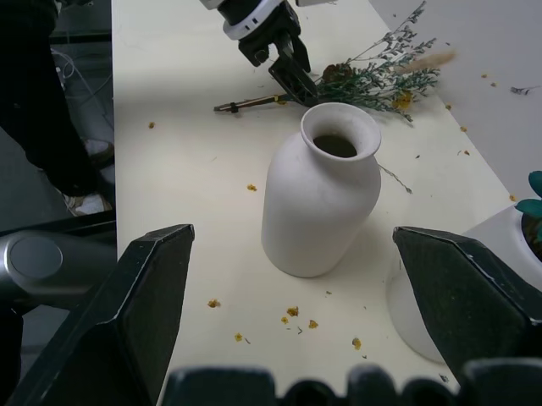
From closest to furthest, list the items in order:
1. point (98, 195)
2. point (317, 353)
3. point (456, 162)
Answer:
point (317, 353) < point (456, 162) < point (98, 195)

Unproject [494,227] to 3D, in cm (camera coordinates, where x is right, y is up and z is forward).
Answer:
(12.5, -1.3, 18.2)

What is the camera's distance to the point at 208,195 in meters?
0.32

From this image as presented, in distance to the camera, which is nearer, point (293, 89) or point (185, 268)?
point (185, 268)

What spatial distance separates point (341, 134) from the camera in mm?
209

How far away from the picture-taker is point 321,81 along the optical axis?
39.9cm

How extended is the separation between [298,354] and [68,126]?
0.89 m

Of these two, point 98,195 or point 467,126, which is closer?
point 467,126

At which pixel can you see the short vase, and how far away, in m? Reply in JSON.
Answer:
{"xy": [326, 203], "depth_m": 0.199}

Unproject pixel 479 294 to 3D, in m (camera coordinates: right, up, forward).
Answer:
(0.043, -0.019, 0.067)

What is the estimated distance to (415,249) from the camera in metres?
0.09

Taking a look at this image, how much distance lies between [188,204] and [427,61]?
1.006 ft

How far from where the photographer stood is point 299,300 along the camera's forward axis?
27.5 cm

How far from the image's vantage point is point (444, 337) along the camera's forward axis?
0.08m

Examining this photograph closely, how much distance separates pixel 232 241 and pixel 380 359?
15.2 centimetres

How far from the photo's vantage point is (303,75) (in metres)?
0.34

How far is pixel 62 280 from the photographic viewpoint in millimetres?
366
